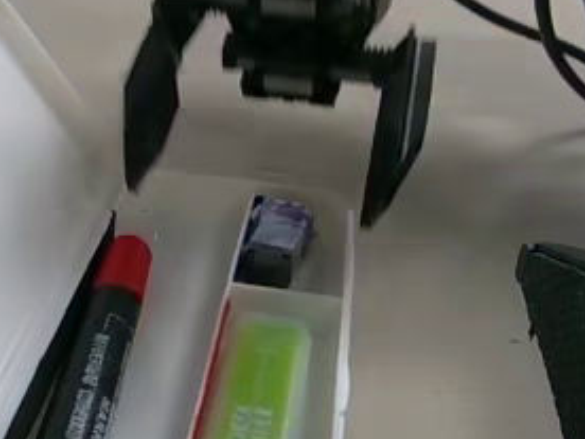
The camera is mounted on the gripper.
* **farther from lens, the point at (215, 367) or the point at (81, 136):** The point at (81, 136)
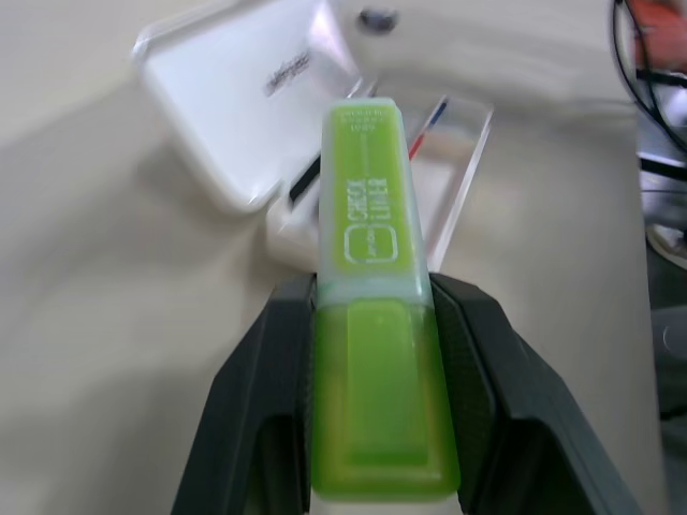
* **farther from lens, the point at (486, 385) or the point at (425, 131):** The point at (425, 131)
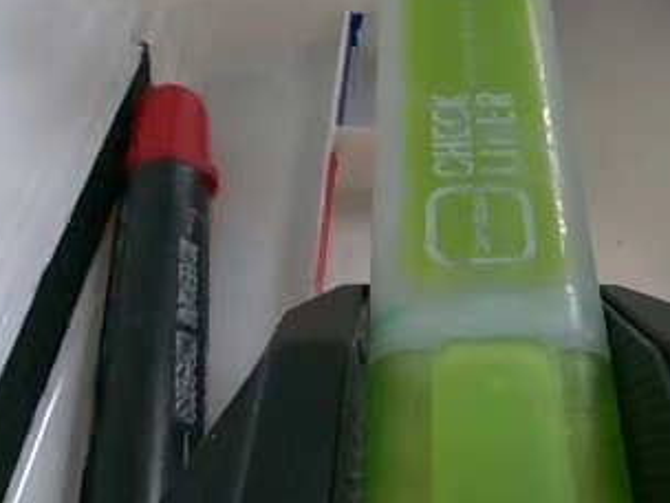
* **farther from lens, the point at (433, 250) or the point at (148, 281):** The point at (148, 281)
